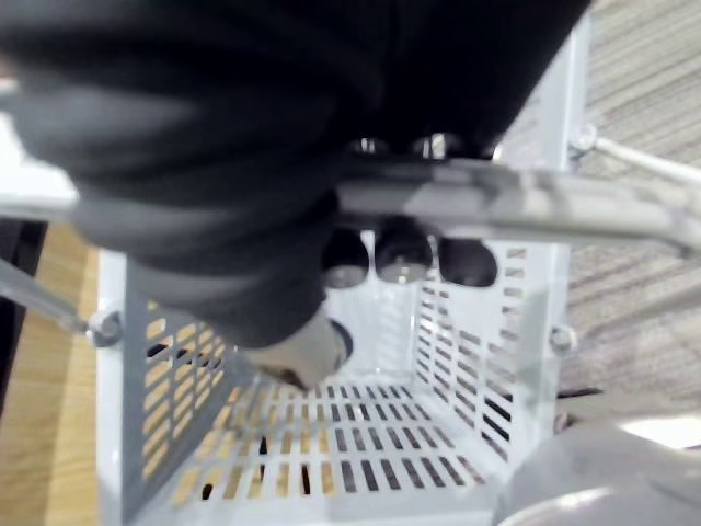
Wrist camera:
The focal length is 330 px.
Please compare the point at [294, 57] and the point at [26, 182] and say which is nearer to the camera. point at [294, 57]
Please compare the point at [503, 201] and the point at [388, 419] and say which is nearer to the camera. point at [503, 201]
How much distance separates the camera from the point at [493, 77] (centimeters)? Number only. 6.1
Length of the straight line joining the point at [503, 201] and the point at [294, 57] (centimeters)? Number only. 5.4
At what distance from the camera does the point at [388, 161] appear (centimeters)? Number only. 7.2
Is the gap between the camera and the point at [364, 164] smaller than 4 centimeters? no
